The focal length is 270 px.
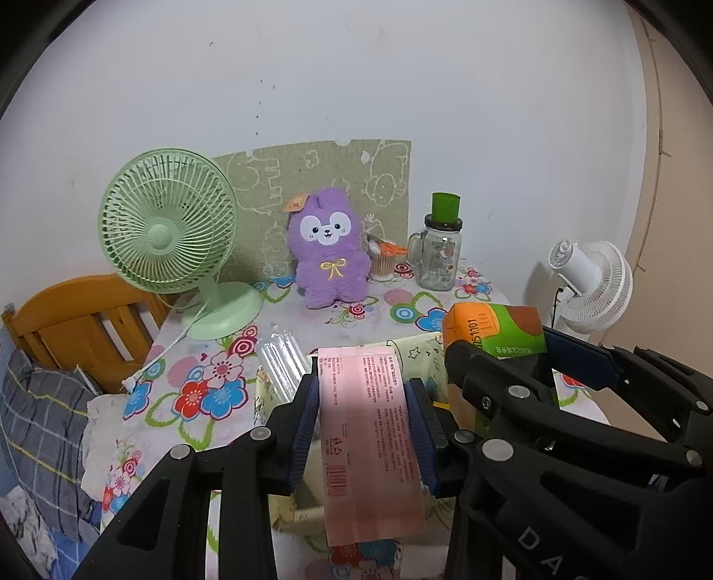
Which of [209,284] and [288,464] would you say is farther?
[209,284]

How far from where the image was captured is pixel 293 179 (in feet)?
1.57

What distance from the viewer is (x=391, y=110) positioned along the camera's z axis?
430mm

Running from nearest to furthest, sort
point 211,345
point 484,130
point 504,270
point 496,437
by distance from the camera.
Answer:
point 496,437
point 211,345
point 484,130
point 504,270

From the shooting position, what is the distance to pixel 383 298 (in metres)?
0.51

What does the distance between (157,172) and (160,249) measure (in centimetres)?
10.0

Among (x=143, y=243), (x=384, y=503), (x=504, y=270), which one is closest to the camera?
(x=384, y=503)

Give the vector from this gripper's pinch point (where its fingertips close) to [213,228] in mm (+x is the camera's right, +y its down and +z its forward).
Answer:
(-191, -144, 181)

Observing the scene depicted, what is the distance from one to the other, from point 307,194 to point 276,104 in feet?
0.64

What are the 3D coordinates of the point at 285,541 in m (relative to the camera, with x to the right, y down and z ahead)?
(-0.071, 0.221, 0.188)

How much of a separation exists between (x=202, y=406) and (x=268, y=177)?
1.373ft

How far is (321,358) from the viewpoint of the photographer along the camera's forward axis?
131 mm

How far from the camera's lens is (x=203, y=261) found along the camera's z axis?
0.33 metres

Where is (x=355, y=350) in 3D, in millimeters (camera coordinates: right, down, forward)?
(-2, 19, 136)

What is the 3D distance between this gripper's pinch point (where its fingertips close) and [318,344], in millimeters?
294

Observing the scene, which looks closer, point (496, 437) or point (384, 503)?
point (496, 437)

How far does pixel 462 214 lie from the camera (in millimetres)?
591

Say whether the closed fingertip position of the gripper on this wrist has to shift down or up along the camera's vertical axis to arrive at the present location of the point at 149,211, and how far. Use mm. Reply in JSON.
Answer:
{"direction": "up", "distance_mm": 161}

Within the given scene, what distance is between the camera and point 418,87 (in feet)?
1.33

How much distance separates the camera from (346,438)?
10.3 cm

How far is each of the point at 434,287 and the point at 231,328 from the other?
386 mm

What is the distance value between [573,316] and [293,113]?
2.765ft

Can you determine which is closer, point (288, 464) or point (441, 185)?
point (288, 464)

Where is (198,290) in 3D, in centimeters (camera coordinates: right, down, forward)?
(-37.4, -5.0, 55.5)

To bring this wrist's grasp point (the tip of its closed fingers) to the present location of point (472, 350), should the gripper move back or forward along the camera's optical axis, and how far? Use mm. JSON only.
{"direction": "back", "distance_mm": 32}

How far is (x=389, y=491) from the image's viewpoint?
0.294 ft

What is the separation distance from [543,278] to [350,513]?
37.00 inches
